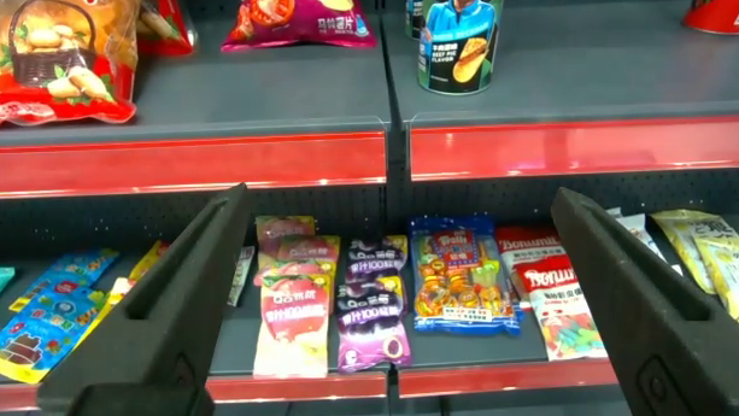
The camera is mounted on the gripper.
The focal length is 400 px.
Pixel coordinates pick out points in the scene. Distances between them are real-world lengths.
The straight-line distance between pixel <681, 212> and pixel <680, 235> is 7 centimetres.
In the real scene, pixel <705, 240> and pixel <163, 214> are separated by 101 centimetres, point to point.
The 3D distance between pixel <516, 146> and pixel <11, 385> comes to 81 centimetres.
